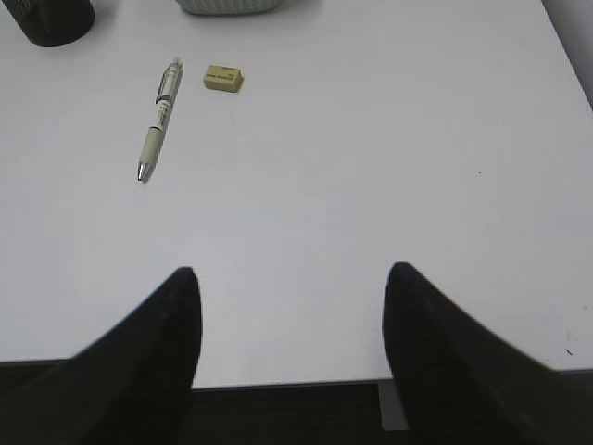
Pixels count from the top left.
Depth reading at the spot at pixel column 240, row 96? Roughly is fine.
approx. 434 millimeters
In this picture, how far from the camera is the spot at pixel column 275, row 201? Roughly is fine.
approx. 373 millimeters
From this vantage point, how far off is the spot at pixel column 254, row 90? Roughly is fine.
approx. 437 millimeters
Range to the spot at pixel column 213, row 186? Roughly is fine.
approx. 384 millimeters
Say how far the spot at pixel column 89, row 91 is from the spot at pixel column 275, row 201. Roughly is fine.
approx. 229 millimeters
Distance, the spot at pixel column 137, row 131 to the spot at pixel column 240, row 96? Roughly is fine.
approx. 100 millimeters
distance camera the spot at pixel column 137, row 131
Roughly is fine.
approx. 420 millimeters
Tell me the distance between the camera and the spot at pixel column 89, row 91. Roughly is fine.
approx. 450 millimeters
